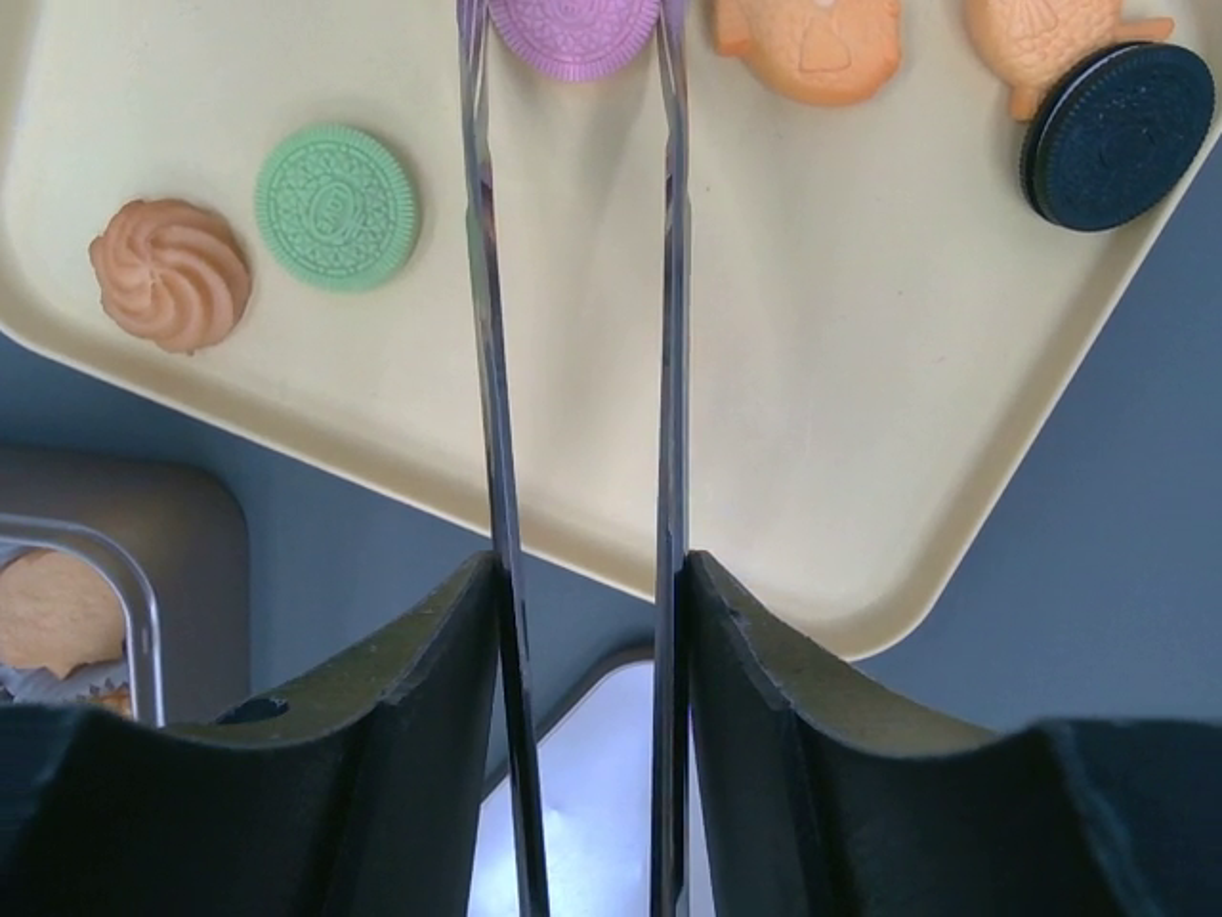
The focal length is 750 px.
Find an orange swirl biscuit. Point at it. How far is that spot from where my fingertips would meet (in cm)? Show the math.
Where the fingertips would meet: pixel (592, 566), depth ~ 14.9 cm
Orange swirl biscuit: pixel (172, 272), depth ~ 20.1 cm
Forward = object depth - fingertip depth = 20.1 - 14.9 = 5.2 cm
Right of the fingertips ~ -11.5 cm
Down from the fingertips ~ -7.2 cm
Straight-line distance = sqrt(forward**2 + right**2 + down**2) = sqrt(5.2**2 + (-11.5)**2 + (-7.2)**2) = 14.5 cm
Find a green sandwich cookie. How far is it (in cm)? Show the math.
Pixel: (338, 207)
Edges: (337, 123), (337, 291)
Span in the image = 291 - 123 = 168 px
Real span ~ 4.4 cm
Distance = focal length * real span / span in the image = 750 * 4.4 / 168 = 19.6 cm
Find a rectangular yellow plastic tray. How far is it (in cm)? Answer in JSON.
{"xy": [841, 383], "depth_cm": 22.7}
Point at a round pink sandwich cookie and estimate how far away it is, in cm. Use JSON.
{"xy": [573, 29], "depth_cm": 18.9}
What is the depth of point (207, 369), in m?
0.222
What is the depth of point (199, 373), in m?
0.222
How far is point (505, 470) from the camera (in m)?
0.233
